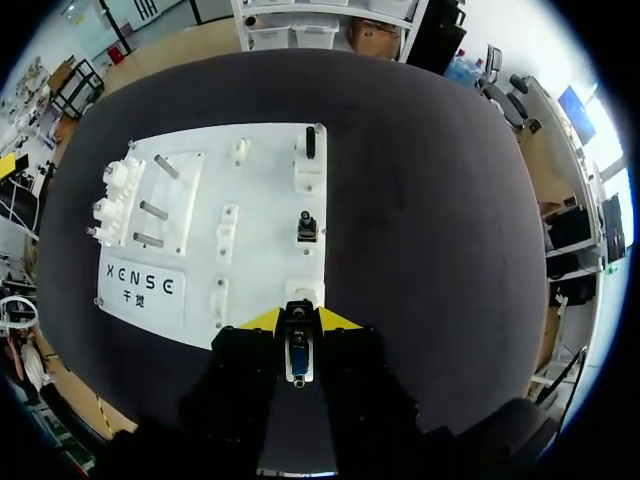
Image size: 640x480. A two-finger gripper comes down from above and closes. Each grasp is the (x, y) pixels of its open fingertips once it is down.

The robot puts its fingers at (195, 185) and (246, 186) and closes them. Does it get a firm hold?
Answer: No

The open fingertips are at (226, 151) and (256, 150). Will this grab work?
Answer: Yes

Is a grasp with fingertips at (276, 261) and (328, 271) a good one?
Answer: No

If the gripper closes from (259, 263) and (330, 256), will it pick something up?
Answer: No

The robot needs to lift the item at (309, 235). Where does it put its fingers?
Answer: [[286, 231], [328, 233]]

